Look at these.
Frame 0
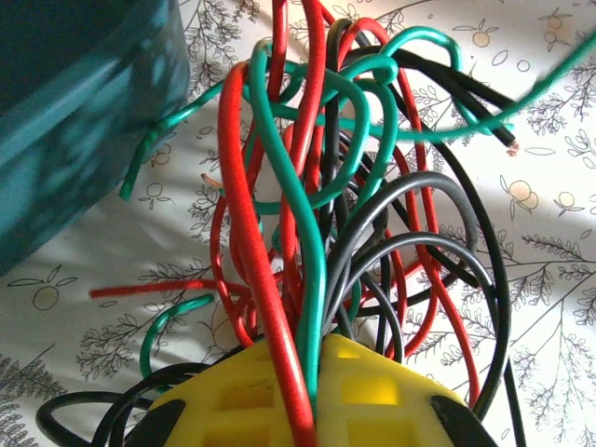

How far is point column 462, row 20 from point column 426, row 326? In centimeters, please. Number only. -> 14.0
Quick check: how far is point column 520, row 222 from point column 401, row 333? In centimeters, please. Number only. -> 7.3
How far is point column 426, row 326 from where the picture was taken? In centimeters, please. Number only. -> 13.0
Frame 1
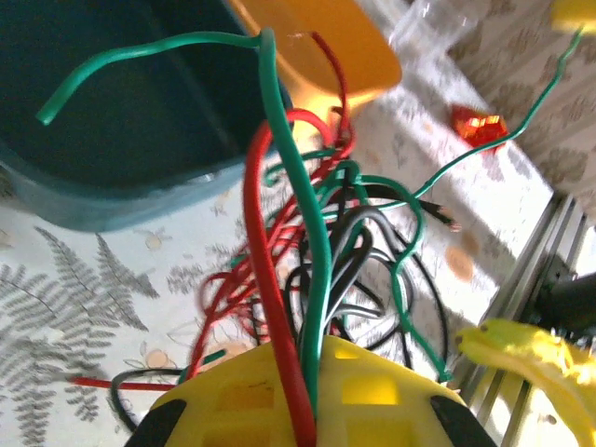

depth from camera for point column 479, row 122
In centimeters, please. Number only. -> 45.8
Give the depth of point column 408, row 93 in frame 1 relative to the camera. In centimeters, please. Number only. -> 47.7
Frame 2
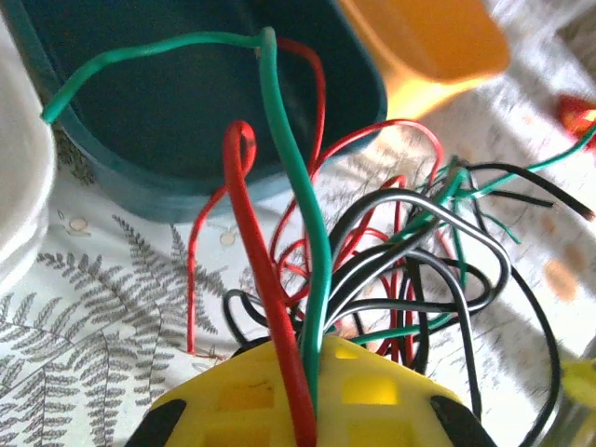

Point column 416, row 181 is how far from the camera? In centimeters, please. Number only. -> 28.7
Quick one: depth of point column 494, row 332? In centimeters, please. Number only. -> 25.9
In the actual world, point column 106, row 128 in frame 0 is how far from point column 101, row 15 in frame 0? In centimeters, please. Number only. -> 8.0
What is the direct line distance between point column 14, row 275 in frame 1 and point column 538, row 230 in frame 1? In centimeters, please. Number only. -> 57.4
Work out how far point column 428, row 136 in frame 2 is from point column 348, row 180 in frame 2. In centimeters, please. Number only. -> 8.1
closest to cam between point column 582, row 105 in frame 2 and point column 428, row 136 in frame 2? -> point column 428, row 136 in frame 2
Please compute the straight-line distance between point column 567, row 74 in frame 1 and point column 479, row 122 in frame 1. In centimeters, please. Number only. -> 24.7
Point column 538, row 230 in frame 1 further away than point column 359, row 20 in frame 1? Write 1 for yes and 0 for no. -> 1
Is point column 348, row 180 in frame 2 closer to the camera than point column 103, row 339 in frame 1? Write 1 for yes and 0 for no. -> 0
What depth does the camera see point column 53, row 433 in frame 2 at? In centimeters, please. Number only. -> 14.2
